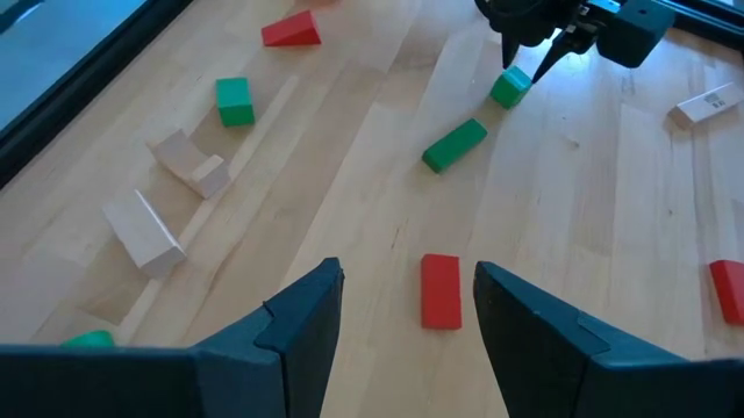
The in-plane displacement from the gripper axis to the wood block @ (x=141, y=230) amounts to 7.4 inches to the left and 2.1 inches down.
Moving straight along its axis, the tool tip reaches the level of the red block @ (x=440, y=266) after 7.8 inches.
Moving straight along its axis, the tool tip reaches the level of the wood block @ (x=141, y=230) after 6.4 inches.
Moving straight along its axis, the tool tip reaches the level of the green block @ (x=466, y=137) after 12.0 inches.
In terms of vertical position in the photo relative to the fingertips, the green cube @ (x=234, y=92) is further up.
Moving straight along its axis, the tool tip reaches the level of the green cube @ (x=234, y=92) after 11.5 inches.
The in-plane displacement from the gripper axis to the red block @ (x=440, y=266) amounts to 1.8 inches to the right and 4.0 inches down.
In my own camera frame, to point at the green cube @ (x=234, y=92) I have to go up.
